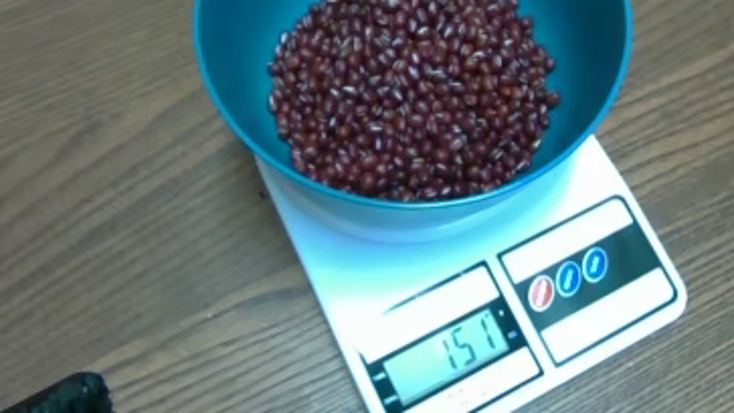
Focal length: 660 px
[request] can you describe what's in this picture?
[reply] a blue bowl of small dark red beans sits on a white digital kitchen scale on a wood-grain surface, with a bit of something black in the bottom left corner.
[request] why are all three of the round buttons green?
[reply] they aren't green, one is red and the other two are blue.
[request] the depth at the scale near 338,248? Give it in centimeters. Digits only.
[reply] 30.1
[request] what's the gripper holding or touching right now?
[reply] nothing that can be seen
